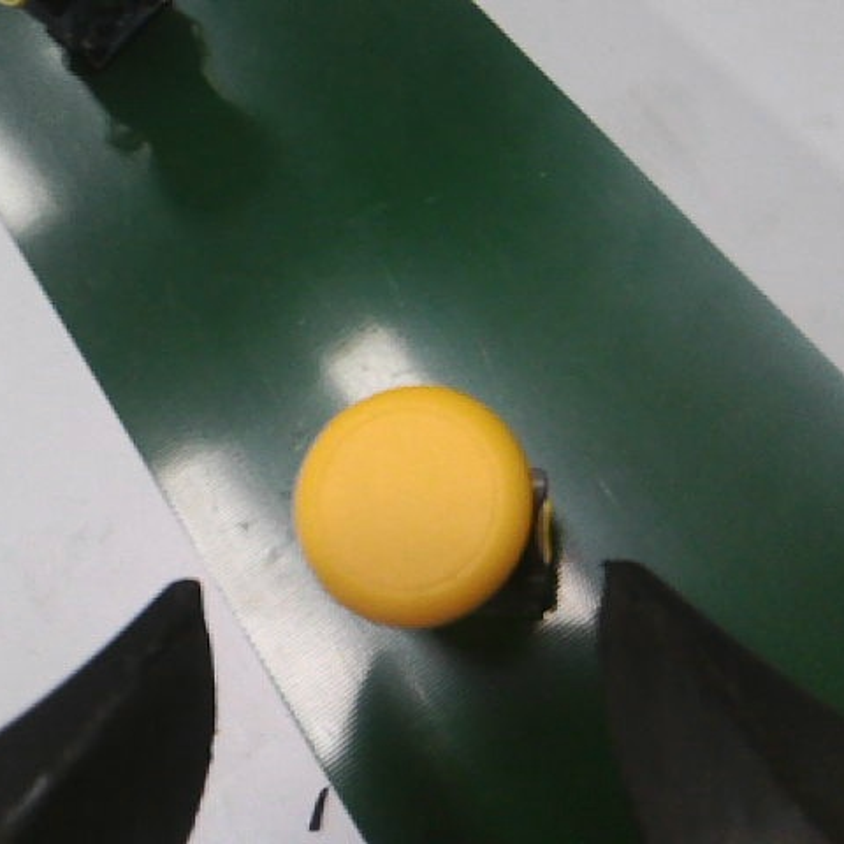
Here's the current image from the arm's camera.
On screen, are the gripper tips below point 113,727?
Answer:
no
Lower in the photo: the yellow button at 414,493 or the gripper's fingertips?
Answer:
the gripper's fingertips
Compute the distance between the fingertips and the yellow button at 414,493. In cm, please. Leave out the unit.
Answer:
2.2
